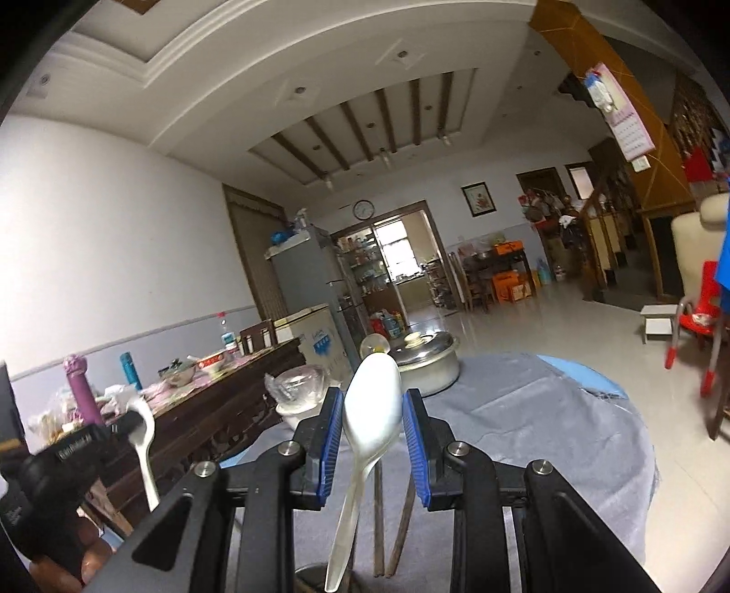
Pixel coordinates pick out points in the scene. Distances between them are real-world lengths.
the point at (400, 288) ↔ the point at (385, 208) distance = 151 cm.
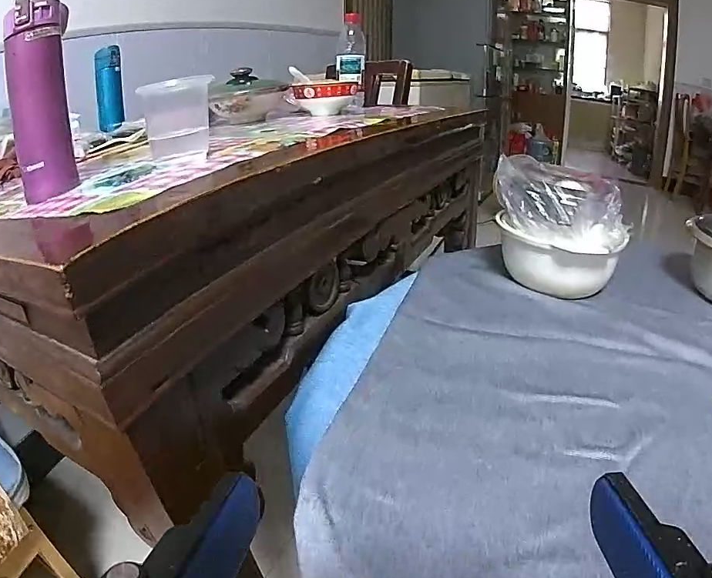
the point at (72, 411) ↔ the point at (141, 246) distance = 15 cm.
